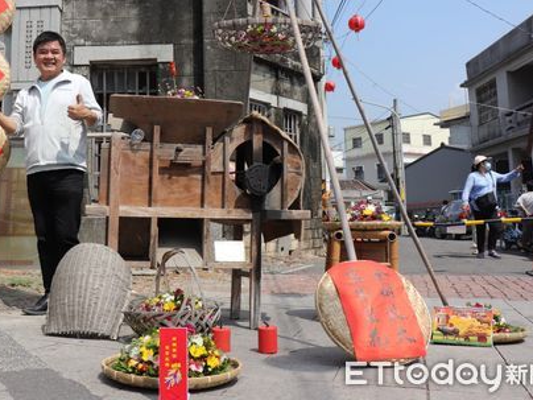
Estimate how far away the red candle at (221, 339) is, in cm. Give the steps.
Edge pixels: (224, 326), (224, 351)
True size ≈ 16.6 cm
Size in the image = 351 - 326 = 25 px
Focal length ≈ 610 px
Depth = focal length * true size / size in the image = 610 * 16.6 / 25 = 405.0 cm
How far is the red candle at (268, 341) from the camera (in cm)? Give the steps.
Edge pixels: (268, 325), (268, 354)
True size ≈ 19.6 cm
Size in the image = 354 - 325 = 29 px
Depth = focal length * true size / size in the image = 610 * 19.6 / 29 = 412.3 cm
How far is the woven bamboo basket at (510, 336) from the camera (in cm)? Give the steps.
Edge pixels: (492, 339), (527, 334)
True size ≈ 25.0 cm
Size in the image = sqrt((527 - 492)^2 + (339 - 334)^2) = 35 px
Depth = focal length * true size / size in the image = 610 * 25.0 / 35 = 435.7 cm
